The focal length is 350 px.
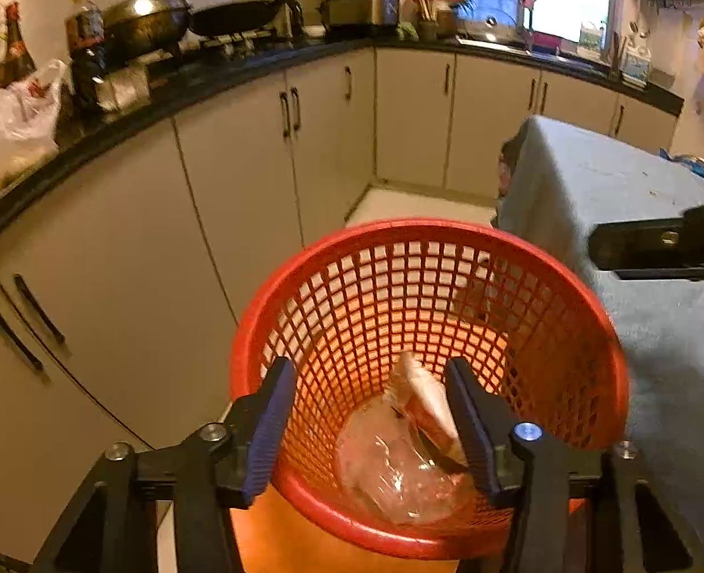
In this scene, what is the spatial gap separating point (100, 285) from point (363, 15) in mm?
1420

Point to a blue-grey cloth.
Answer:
(673, 322)

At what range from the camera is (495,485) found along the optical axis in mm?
63

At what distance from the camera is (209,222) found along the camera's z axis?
66.6 centimetres

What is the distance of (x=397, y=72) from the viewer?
1.290 metres

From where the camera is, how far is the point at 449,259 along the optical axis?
240mm

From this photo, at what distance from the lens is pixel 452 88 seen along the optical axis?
1.258 metres

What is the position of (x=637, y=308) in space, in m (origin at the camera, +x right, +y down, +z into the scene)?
(0.189, 0.017, 0.170)

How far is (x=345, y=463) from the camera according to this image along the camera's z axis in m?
0.280

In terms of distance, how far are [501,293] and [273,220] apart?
0.778 m

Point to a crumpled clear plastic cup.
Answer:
[391,468]

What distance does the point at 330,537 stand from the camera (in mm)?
232

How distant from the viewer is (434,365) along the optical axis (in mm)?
291

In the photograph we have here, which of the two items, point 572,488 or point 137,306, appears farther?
point 137,306

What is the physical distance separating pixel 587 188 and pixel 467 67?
121.8 cm

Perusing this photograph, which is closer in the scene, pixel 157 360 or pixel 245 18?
pixel 157 360

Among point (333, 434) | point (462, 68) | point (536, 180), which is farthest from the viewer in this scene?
point (462, 68)

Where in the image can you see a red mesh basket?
[352, 283]

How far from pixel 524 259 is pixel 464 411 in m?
0.155

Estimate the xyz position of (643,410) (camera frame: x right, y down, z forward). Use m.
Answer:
(0.147, 0.066, 0.120)

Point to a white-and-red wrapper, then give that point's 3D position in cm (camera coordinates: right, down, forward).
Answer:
(427, 395), at (6.2, 9.0, 26.9)
